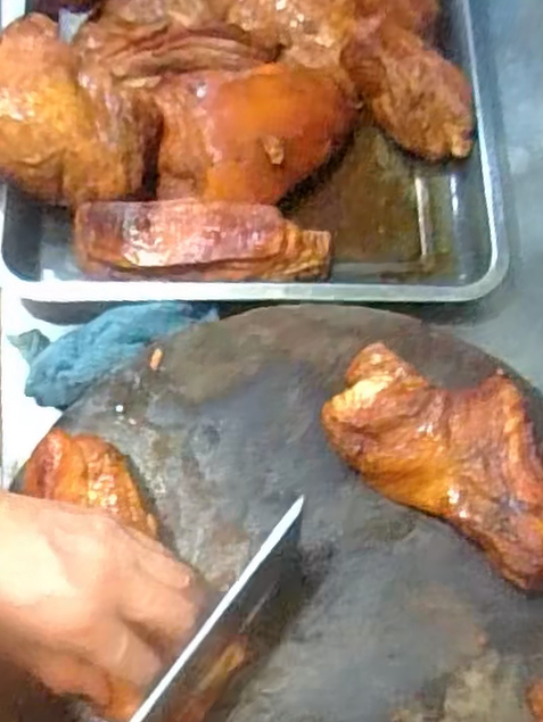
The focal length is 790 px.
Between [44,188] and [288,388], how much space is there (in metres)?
0.25

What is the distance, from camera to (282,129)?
2.080ft

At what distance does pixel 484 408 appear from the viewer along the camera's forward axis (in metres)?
0.48

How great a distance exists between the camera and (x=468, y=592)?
47.2 centimetres

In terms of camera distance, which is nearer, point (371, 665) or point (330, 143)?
point (371, 665)

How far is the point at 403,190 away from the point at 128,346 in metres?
0.27

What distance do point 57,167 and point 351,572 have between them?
0.37m

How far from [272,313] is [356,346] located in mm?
63

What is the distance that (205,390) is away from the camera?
0.52 metres

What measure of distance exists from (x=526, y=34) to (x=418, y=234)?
210 mm

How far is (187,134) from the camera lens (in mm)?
644

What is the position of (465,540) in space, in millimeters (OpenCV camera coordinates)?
(123, 115, 484)

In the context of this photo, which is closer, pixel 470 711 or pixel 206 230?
pixel 470 711

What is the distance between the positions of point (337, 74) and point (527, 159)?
0.576 feet

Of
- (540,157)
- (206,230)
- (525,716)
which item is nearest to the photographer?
(525,716)

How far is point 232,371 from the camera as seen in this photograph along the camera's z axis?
0.53 metres

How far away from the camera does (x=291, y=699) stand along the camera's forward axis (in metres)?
0.45

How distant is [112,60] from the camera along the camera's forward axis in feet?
2.26

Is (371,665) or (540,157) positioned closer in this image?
(371,665)

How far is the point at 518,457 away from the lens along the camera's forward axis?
0.47 metres

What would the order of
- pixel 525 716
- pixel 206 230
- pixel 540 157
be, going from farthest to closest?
1. pixel 540 157
2. pixel 206 230
3. pixel 525 716

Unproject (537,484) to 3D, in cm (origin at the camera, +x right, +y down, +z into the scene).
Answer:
(16.1, 7.6, 46.3)

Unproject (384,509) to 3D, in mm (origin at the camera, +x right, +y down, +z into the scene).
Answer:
(73, 97, 497)
